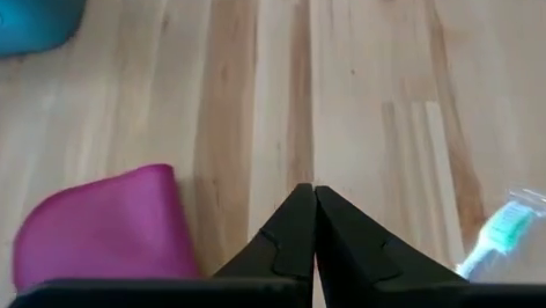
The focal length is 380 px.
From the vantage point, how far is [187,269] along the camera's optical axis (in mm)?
234

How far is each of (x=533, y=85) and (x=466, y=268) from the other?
0.134 metres

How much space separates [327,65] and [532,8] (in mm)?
157

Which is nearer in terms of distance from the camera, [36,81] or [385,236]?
[385,236]

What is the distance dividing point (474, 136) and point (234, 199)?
166mm

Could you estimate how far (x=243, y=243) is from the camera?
0.808 ft

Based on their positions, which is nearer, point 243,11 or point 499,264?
point 499,264

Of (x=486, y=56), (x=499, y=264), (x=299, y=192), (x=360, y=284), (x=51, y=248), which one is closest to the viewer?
(x=360, y=284)

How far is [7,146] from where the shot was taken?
0.311 m

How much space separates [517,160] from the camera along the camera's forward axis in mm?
233

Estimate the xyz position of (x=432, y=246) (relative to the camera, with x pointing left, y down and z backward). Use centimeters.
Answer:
(-9.6, 5.5, -22.5)

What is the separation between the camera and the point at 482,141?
24.1 cm

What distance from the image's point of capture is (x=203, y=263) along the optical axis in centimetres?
24.6

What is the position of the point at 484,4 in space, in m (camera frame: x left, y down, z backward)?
(-0.161, -0.114, -0.279)

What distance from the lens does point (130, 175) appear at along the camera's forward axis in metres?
0.260

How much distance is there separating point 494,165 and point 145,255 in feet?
0.741

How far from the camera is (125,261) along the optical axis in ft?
0.760

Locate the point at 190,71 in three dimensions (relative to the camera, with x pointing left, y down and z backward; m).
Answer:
(0.068, -0.068, -0.305)

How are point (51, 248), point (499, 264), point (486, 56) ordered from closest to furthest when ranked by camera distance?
point (499, 264)
point (51, 248)
point (486, 56)

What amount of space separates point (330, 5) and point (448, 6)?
0.091 meters

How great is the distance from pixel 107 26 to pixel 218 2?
0.106 meters

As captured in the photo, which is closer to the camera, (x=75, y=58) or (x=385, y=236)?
(x=385, y=236)

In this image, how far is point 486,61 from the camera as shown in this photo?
0.856 ft
